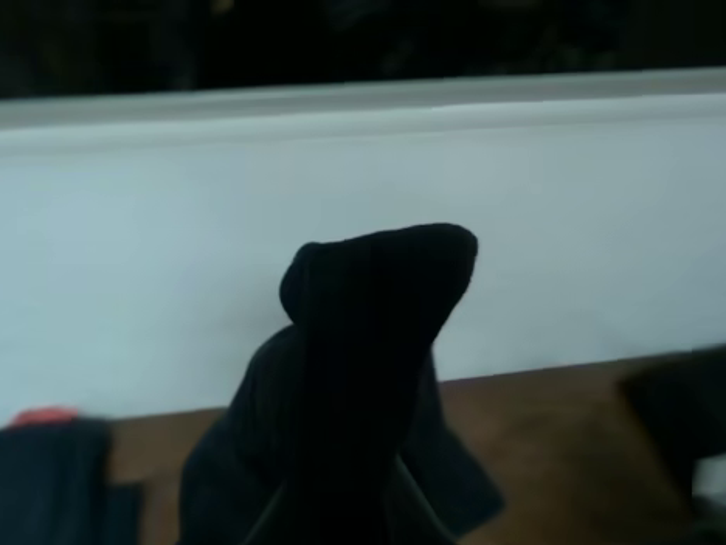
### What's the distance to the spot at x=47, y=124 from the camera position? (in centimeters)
about 38.7cm

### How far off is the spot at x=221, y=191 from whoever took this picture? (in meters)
about 0.440m

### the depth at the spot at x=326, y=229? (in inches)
about 19.0in

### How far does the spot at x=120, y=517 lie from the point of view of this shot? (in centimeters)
about 50.5cm

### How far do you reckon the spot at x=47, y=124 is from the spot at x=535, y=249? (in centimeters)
about 47.4cm

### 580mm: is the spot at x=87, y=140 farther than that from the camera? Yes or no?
no

